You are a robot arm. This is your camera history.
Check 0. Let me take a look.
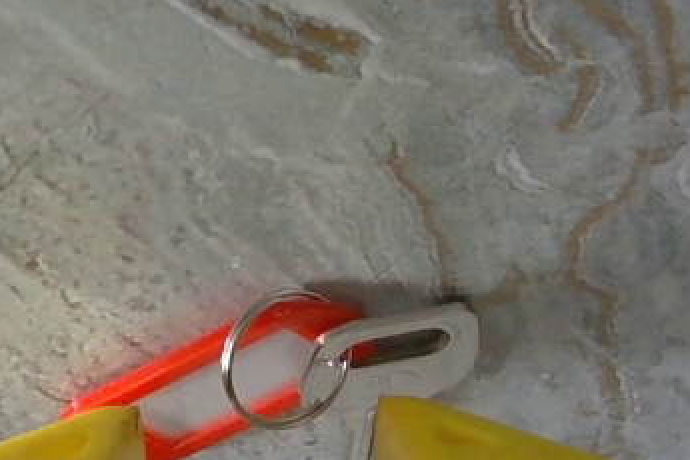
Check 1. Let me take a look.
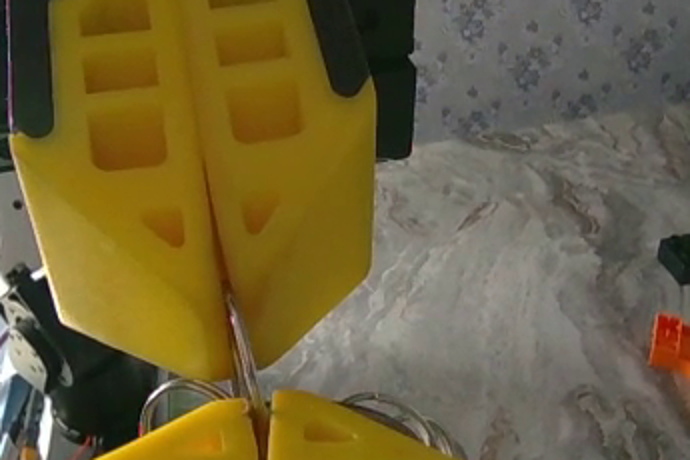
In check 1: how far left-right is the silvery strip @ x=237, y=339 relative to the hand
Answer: left: 3 millimetres
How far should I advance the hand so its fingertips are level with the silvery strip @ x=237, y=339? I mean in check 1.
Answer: around 6 millimetres
